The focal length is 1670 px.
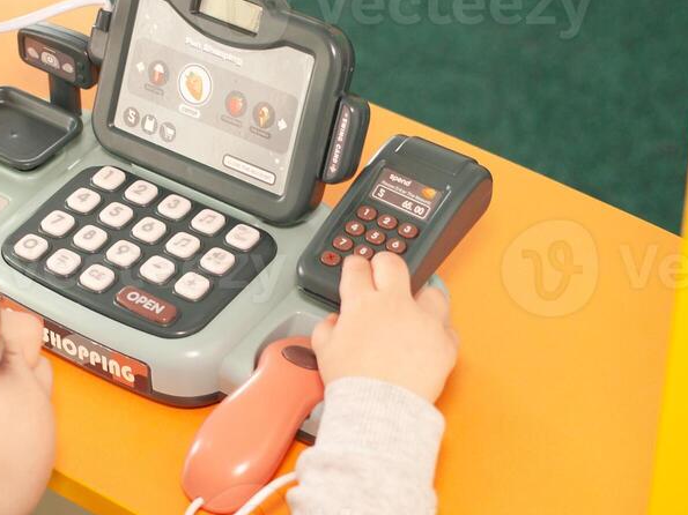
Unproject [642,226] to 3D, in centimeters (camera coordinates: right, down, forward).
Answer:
(19, -2, 107)

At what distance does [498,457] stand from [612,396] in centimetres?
8

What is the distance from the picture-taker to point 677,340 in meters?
0.61

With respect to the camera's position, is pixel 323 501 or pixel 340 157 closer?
pixel 323 501

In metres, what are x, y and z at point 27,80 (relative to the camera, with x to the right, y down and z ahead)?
(-0.22, -0.12, 1.16)

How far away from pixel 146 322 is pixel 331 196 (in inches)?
7.5

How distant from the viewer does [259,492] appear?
848mm

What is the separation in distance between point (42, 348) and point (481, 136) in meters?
1.24

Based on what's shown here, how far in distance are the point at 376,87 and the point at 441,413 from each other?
4.42 ft

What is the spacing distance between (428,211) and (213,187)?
0.13 m

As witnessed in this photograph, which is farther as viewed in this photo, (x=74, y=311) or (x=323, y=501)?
(x=74, y=311)

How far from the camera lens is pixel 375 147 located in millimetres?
1105

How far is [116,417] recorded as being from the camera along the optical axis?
0.92 m

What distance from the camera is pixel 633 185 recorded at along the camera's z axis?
206cm

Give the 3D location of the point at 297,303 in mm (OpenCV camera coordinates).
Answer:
(-26, 26, 932)

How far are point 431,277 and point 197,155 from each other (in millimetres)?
159

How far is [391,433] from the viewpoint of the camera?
82 centimetres

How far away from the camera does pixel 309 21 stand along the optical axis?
94cm

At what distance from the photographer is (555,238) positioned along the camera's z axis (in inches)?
41.5

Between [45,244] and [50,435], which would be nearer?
[50,435]

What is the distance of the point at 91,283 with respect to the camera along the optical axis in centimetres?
94
